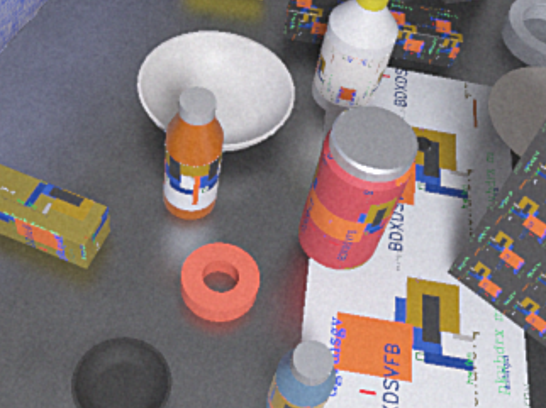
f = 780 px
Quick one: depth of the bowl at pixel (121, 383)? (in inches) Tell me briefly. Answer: The bowl at pixel (121, 383) sits about 24.3 inches away.
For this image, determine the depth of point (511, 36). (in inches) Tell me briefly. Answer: It's roughly 35.9 inches from the lens.
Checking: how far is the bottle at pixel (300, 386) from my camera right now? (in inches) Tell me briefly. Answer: Approximately 22.1 inches.
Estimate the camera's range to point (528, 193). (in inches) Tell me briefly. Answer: Estimated at 23.7 inches.
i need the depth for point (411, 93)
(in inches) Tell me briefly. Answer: I'd say 33.7 inches.
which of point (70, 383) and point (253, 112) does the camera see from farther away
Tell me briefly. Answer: Point (253, 112) is more distant.
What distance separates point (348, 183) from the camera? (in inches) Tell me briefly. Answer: Roughly 23.9 inches from the viewpoint.
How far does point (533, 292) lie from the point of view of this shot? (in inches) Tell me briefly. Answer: Looks like 26.1 inches.
